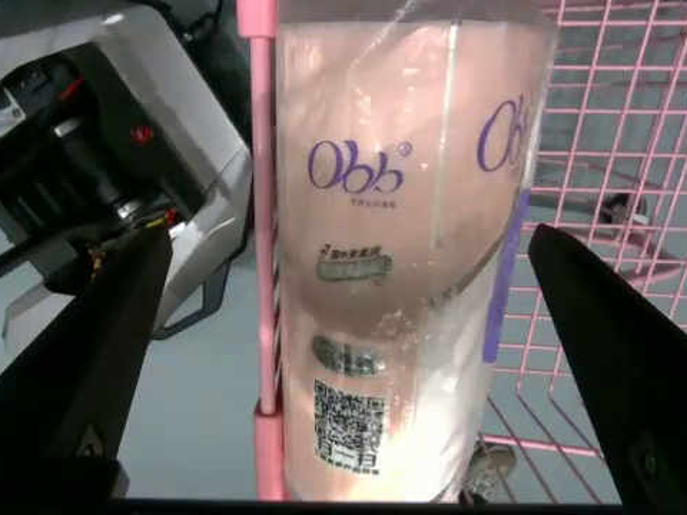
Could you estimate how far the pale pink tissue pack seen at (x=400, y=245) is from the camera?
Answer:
138 mm
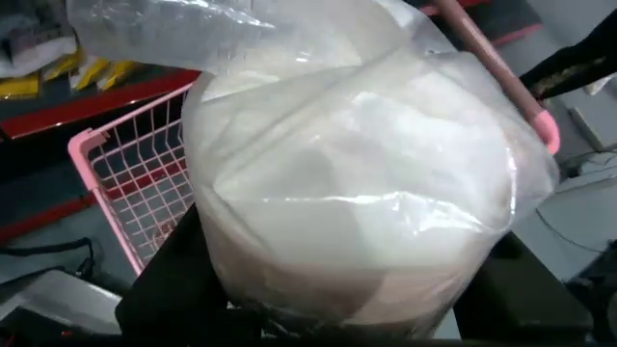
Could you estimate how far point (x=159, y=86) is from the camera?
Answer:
723 mm
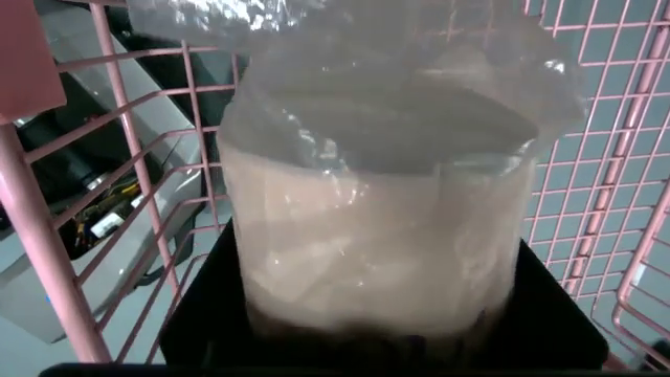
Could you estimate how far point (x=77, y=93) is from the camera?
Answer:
548 mm
